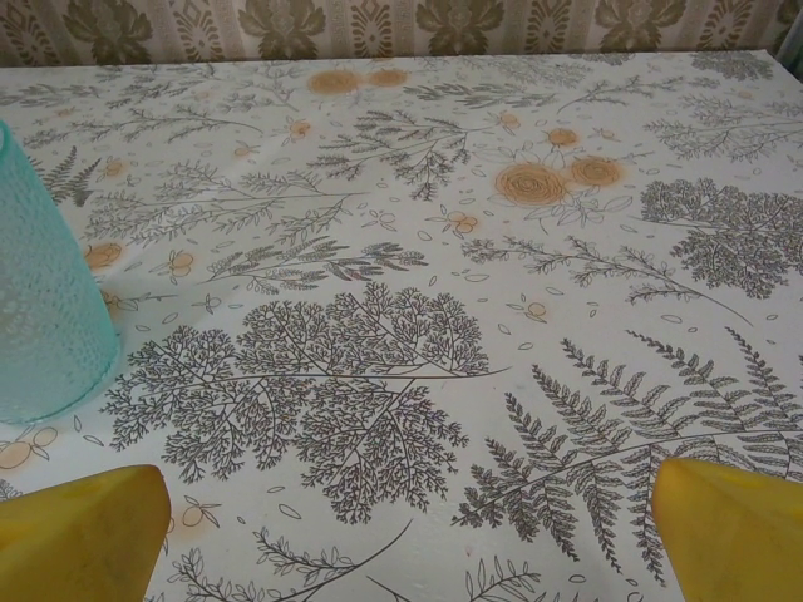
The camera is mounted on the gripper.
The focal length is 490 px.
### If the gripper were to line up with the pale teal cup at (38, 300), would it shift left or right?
left

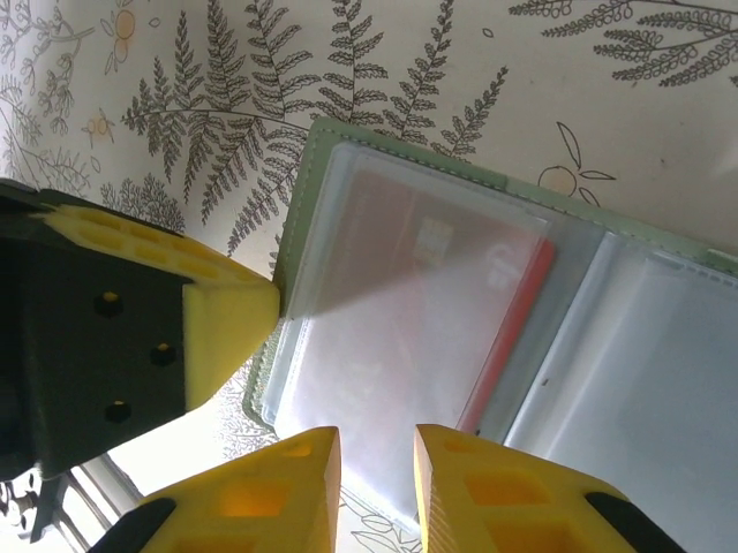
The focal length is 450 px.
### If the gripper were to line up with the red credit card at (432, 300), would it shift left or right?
right

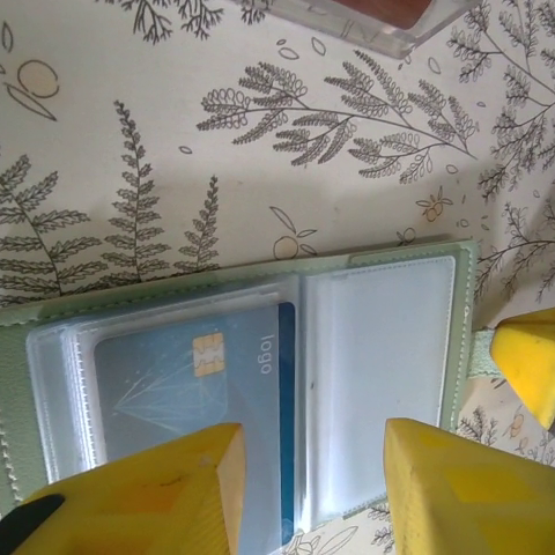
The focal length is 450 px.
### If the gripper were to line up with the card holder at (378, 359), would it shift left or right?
right

